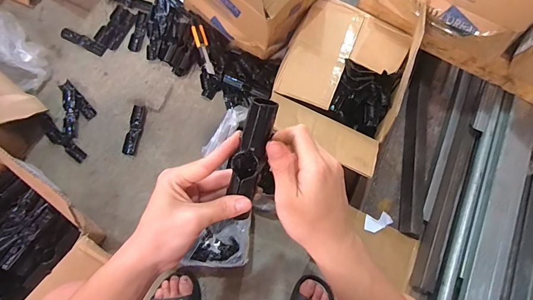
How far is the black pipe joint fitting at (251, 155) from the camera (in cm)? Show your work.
Edge pixels: (272, 100), (234, 195)
Real size across the view: about 10.6 cm
Apparent size = sqrt((272 - 234)^2 + (195 - 100)^2) = 102 px
Focal length: about 350 px
Depth = focal length * real size / apparent size = 350 * 10.6 / 102 = 36.4 cm
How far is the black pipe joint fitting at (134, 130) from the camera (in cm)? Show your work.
Edge pixels: (141, 105), (128, 155)
Real size across the view: about 13.4 cm
Apparent size = sqrt((141 - 128)^2 + (155 - 105)^2) = 52 px
Depth = focal length * real size / apparent size = 350 * 13.4 / 52 = 90.2 cm
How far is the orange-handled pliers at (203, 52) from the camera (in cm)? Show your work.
Edge pixels: (199, 24), (212, 75)
Real size across the view: about 14.0 cm
Apparent size = sqrt((212 - 199)^2 + (75 - 24)^2) = 53 px
Depth = focal length * real size / apparent size = 350 * 14.0 / 53 = 92.5 cm
